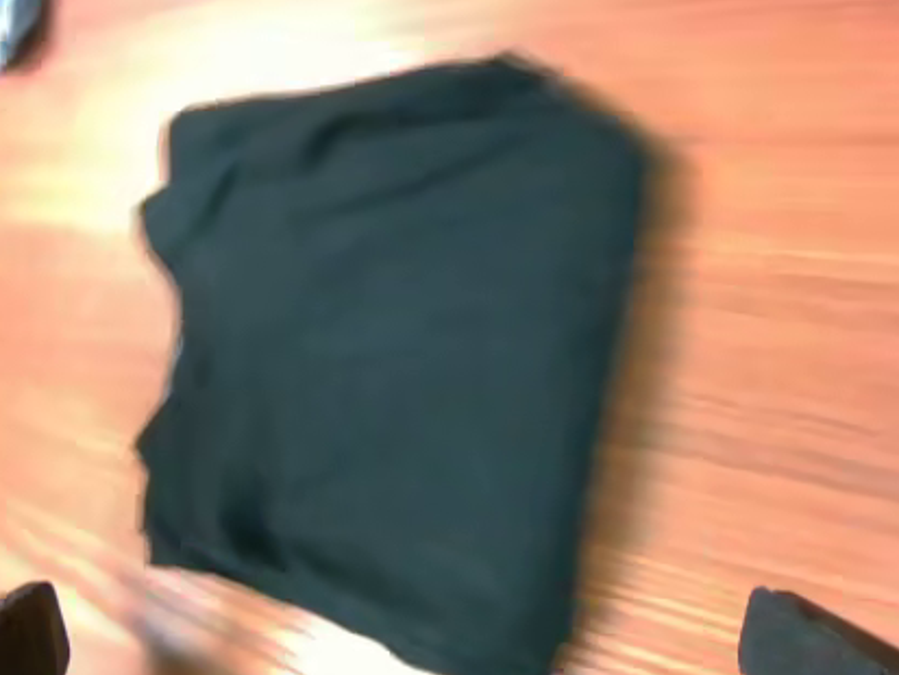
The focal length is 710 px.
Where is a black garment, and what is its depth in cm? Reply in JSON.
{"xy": [392, 218], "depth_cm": 32.3}
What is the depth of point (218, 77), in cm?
42.7
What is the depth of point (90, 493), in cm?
47.3
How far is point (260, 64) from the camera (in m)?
0.412
